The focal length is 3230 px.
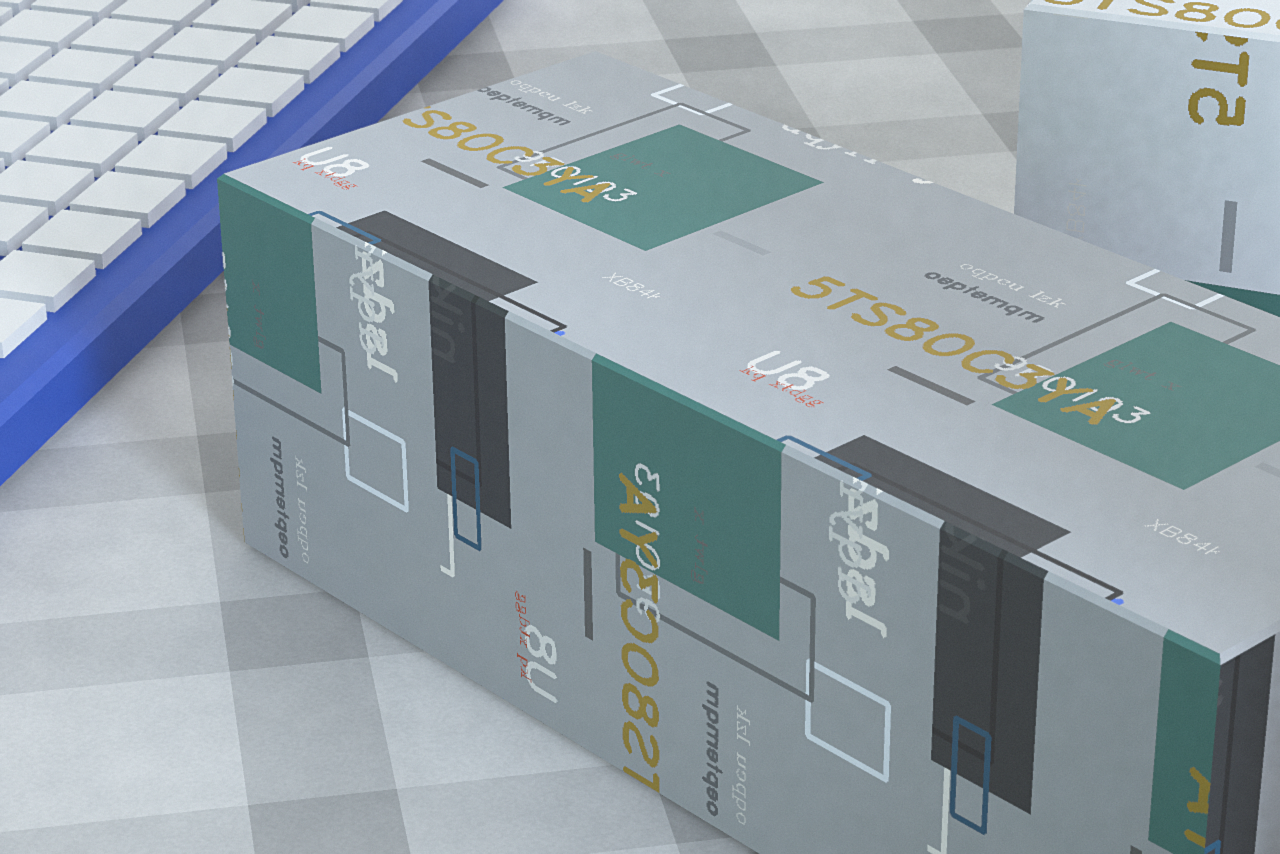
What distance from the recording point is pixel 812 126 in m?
0.677

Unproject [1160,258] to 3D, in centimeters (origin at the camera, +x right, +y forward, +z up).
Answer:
(8.1, 50.4, 2.6)

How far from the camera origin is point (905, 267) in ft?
1.503

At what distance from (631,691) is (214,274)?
18.5 centimetres

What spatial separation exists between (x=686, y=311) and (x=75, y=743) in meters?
0.110

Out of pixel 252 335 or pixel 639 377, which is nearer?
pixel 639 377

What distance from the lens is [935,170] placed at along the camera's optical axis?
65.5 centimetres

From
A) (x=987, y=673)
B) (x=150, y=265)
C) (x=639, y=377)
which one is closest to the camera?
(x=987, y=673)

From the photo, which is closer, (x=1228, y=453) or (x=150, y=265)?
(x=1228, y=453)

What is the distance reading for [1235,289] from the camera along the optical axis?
0.502 m

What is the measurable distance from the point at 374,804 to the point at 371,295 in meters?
0.074

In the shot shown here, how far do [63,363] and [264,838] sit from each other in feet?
0.437

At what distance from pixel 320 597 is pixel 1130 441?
0.490 ft

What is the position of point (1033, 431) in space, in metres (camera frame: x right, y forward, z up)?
(0.050, 0.413, -0.001)

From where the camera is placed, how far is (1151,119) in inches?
19.48

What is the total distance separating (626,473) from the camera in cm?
43.7

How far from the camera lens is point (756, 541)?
1.379 ft

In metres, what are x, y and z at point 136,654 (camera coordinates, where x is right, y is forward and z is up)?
(-0.076, 0.491, -0.035)

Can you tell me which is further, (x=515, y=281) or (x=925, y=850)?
(x=515, y=281)

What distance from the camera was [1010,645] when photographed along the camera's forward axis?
0.390 meters

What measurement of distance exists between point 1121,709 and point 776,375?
2.92 inches

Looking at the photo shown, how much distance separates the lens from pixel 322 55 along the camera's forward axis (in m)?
0.669

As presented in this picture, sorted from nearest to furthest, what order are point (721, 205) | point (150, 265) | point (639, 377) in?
point (639, 377) → point (721, 205) → point (150, 265)
